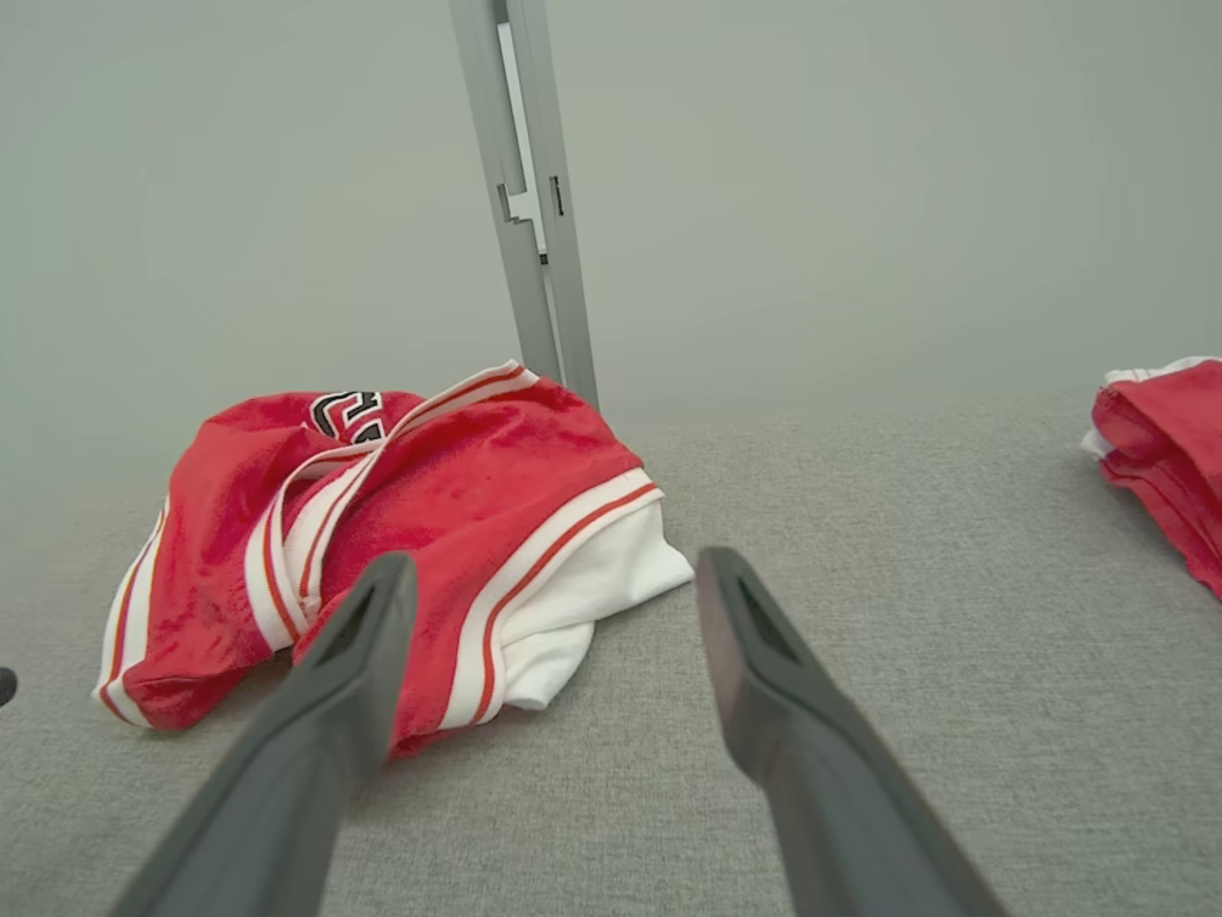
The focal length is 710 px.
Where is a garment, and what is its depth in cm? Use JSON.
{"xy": [418, 504], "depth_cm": 30.6}
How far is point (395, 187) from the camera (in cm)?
70.9
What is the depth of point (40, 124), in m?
0.734
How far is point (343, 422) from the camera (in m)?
0.353
